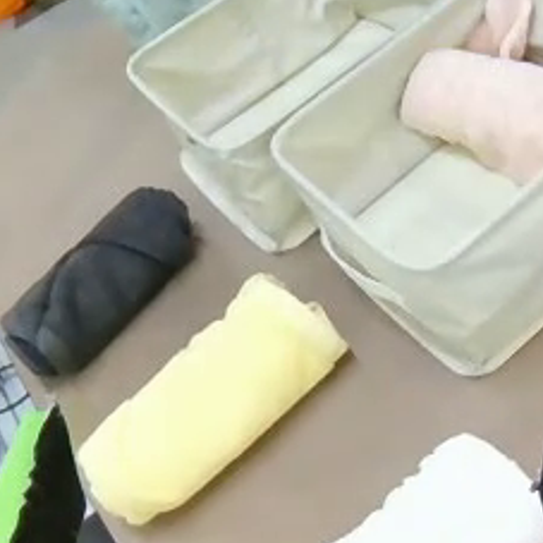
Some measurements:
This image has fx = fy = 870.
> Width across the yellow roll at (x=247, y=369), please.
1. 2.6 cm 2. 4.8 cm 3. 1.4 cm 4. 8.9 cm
4
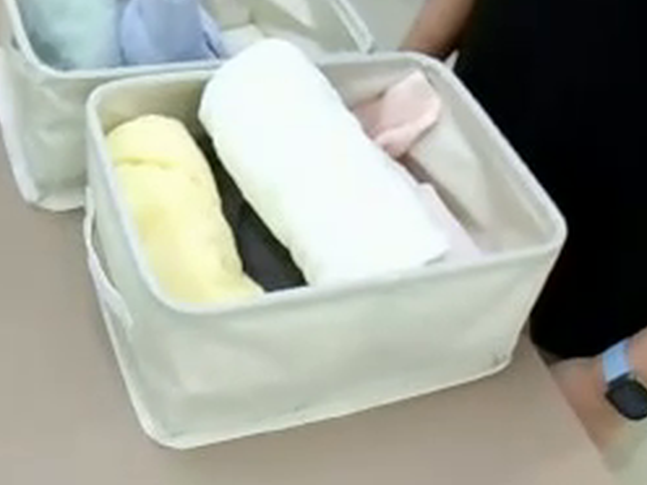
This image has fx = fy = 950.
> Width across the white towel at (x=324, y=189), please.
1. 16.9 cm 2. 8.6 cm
2
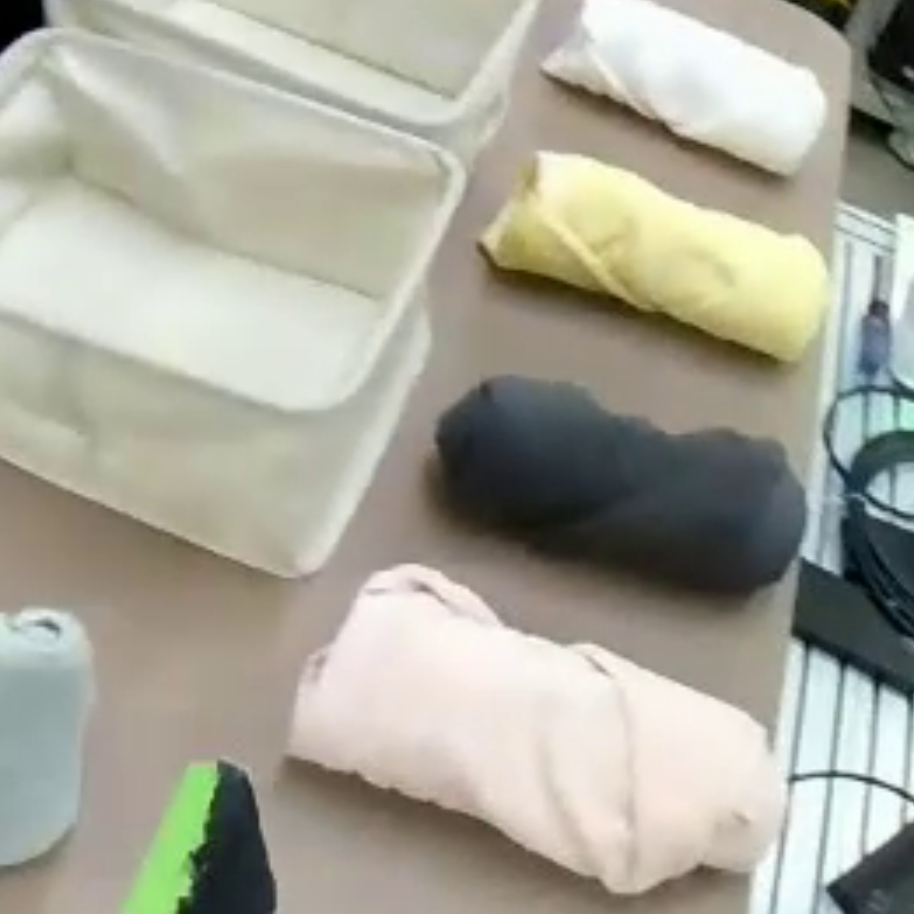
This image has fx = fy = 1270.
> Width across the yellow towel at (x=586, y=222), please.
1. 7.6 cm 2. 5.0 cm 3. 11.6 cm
1
